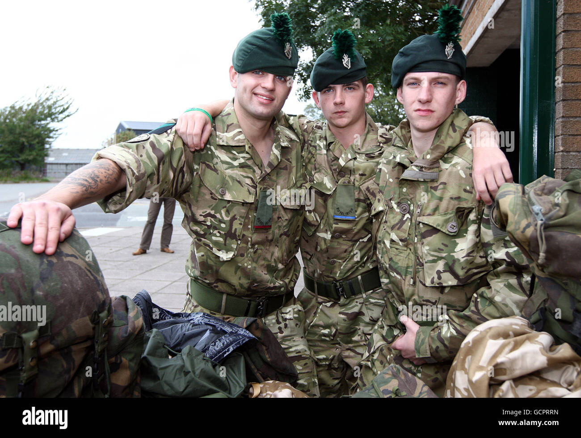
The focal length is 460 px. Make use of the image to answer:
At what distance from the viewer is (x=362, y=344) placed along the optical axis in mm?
2680

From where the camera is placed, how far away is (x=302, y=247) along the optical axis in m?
2.82

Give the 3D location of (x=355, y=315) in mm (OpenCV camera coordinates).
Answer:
(373, 558, 2664)

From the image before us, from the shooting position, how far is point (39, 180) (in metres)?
38.3

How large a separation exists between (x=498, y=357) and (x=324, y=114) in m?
1.91

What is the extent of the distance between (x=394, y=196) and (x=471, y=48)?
15.7ft

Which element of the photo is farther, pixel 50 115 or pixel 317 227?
pixel 50 115

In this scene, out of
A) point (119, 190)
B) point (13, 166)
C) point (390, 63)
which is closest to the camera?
point (119, 190)

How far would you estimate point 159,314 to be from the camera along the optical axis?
6.59ft

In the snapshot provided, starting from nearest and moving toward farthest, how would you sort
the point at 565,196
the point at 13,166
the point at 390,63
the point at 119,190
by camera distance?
the point at 565,196 < the point at 119,190 < the point at 390,63 < the point at 13,166

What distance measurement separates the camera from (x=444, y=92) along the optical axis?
7.45 feet

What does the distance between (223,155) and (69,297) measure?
4.27ft

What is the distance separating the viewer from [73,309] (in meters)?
1.33

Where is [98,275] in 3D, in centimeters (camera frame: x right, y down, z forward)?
(-60, 18, 144)

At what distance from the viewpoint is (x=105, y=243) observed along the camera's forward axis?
897 cm

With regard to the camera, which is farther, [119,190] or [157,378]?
[119,190]

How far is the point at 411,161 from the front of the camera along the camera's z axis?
7.62ft

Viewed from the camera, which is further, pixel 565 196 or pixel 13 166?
pixel 13 166

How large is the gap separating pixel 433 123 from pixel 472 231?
575 mm

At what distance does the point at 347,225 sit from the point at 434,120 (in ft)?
2.50

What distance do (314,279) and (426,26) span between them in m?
6.76

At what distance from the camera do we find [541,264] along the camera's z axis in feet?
4.25

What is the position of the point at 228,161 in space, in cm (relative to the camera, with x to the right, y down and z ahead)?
(-33, -31, 246)
